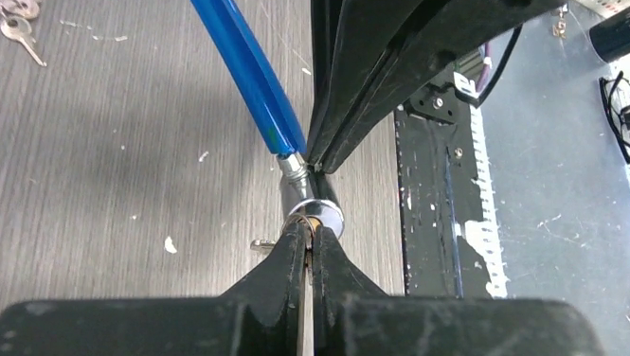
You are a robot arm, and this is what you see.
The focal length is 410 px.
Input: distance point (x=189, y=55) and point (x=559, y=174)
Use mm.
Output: About 466mm, straight-line.
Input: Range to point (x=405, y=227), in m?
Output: Roughly 0.358m.
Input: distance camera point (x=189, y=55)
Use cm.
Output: Somewhere near 29.8cm.
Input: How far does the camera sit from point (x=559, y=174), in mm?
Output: 517mm, roughly.
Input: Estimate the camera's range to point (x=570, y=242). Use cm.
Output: It's roughly 48.5cm from the lens.
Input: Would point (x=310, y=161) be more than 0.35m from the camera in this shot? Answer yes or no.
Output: No
